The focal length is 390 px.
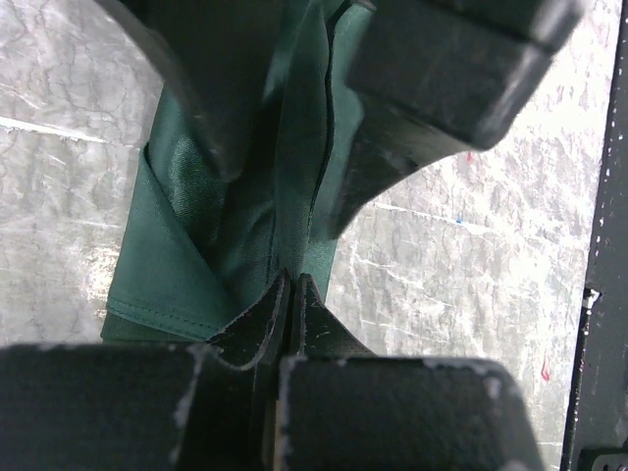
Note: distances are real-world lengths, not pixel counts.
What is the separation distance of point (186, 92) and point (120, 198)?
0.080 meters

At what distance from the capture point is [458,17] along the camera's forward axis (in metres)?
0.041

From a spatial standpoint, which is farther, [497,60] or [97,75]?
[97,75]

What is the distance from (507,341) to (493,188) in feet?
0.343

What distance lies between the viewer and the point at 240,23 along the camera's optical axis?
0.117 m

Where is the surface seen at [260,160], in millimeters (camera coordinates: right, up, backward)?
(-25, 37, -183)

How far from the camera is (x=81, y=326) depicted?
0.165m

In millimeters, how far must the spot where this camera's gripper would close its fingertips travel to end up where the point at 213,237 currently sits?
53

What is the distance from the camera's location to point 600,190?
11.51 inches

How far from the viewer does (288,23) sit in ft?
0.594

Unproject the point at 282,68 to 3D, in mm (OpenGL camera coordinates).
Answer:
(-15, 81, -182)

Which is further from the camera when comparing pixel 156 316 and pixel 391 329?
pixel 391 329

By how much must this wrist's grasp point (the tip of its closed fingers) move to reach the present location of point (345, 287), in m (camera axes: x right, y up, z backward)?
(0.024, -0.009, -0.063)

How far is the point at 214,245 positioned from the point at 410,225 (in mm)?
115

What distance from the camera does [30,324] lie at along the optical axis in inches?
6.23

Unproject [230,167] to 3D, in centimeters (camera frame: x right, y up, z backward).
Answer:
(-3.4, 2.9, -15.9)

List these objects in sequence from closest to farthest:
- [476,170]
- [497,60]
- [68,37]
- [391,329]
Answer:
[497,60]
[68,37]
[391,329]
[476,170]

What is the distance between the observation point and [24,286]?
6.18 inches

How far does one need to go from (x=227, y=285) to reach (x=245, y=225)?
0.030 metres

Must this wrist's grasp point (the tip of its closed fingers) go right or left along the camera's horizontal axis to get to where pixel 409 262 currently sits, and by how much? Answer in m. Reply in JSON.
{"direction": "right", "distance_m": 0.063}

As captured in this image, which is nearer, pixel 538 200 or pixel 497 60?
pixel 497 60

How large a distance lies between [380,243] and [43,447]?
201 millimetres

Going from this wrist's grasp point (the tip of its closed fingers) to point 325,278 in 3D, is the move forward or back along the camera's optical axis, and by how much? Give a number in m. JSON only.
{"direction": "forward", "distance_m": 0.050}

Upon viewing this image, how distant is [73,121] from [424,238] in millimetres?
190

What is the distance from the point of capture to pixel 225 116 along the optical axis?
0.444 feet

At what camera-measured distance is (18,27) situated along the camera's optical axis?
0.155 meters

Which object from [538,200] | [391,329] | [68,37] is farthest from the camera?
[538,200]
